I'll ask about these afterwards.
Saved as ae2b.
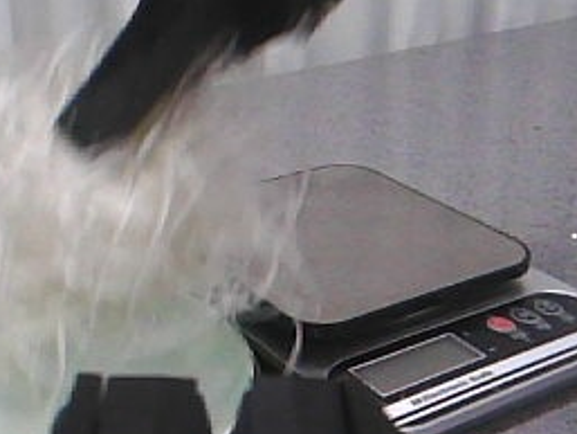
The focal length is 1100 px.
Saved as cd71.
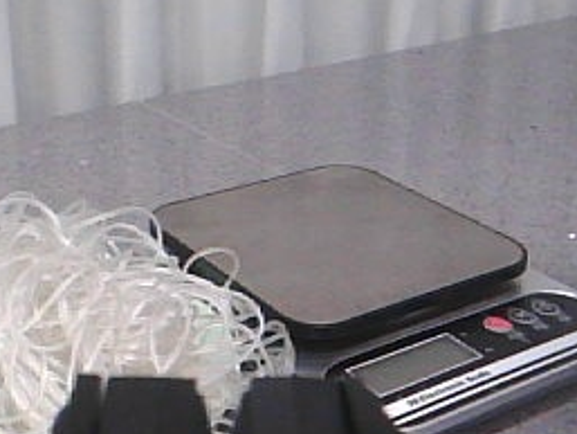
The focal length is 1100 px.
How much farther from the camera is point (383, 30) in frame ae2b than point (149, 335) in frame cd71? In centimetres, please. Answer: 59.9
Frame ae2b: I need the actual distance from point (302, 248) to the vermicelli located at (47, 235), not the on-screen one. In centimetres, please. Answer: 16.8
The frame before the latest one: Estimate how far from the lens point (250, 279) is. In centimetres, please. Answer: 40.7
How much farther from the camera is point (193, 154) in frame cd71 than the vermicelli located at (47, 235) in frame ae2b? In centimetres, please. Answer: 37.7
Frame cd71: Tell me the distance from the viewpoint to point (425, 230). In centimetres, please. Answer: 52.2
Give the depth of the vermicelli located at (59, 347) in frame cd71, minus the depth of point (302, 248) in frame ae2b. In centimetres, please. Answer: -13.2
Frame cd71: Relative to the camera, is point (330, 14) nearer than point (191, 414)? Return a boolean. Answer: False
